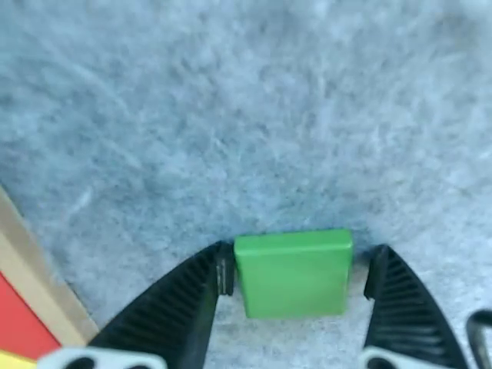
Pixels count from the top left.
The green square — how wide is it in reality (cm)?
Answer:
Around 3.4 cm, I'd say.
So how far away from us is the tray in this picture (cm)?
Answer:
I'd say 11.3 cm.
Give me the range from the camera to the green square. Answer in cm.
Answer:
About 10.8 cm from the camera.
